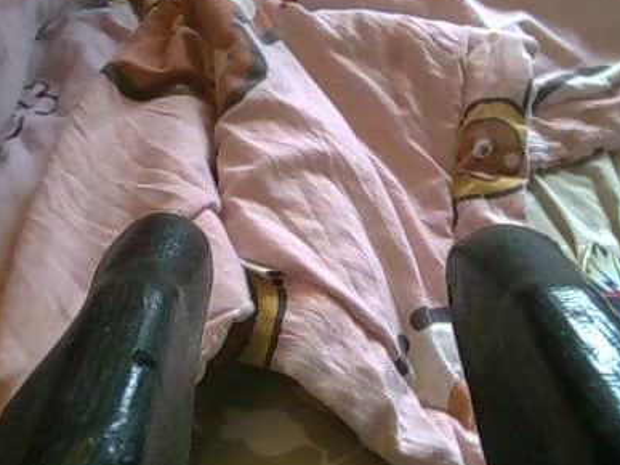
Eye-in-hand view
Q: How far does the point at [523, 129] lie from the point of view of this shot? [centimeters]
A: 41.7 cm
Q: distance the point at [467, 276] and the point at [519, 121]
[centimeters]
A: 34.7 cm
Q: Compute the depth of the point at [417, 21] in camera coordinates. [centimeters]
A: 45.2 cm
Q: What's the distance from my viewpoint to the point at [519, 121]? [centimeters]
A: 41.7 cm
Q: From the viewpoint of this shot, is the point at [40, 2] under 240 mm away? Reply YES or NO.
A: NO
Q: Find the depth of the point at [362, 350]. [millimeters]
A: 296 mm
